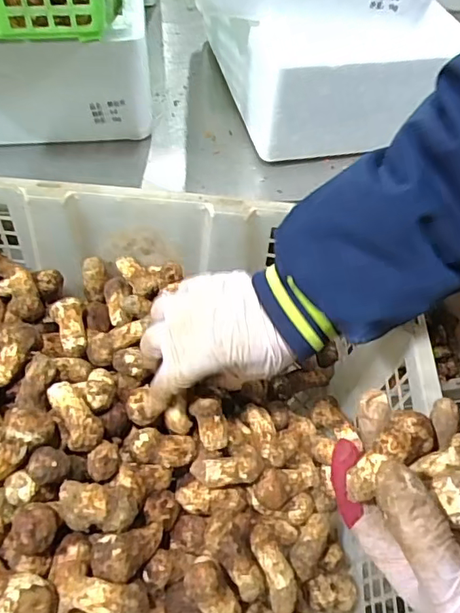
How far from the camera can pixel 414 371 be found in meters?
0.382

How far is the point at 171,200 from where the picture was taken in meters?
0.461

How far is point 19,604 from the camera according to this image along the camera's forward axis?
1.044 ft

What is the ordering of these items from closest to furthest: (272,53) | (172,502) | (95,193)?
(172,502), (95,193), (272,53)

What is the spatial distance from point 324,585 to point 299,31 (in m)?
0.497

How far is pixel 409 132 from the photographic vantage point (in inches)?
12.72

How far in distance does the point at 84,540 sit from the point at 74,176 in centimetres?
35.1

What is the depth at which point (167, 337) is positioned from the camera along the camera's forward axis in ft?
1.256

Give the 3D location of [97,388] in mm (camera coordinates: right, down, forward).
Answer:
(-102, 63, 404)

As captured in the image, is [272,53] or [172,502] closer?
[172,502]

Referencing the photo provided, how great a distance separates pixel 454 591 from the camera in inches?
8.71

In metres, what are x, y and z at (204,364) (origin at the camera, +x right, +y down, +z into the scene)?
(-0.018, 0.041, 0.368)

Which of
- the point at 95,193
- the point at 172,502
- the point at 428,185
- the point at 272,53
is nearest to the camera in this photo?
the point at 428,185

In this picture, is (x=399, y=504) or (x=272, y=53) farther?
(x=272, y=53)

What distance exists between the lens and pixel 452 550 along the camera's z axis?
0.226 m

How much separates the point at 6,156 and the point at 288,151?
0.300 meters

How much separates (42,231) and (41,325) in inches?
3.47

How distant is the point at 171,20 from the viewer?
71.7 cm

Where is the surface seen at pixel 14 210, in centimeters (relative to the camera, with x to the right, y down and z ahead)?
(-19.6, -8.8, 47.4)

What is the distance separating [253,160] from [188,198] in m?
0.134

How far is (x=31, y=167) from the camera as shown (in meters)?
0.545

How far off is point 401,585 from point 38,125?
51.2cm

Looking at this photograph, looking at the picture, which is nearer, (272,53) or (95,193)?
(95,193)
